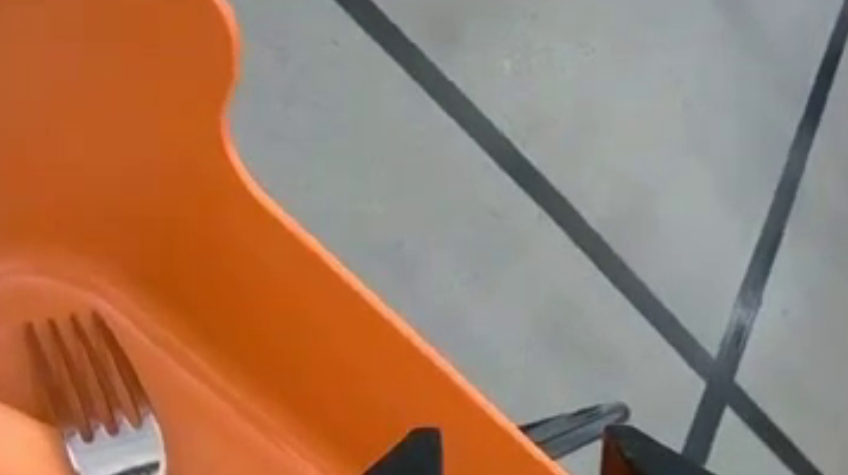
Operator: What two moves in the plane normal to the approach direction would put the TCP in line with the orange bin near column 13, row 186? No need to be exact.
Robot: 12 cm left; 2 cm up.
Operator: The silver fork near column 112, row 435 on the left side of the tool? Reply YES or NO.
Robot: YES.
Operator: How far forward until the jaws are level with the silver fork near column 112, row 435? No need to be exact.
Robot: 10 cm.
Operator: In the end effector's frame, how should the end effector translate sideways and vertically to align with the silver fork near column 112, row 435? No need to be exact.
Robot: 11 cm left; 5 cm down.
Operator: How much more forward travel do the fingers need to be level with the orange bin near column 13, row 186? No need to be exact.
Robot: 9 cm.
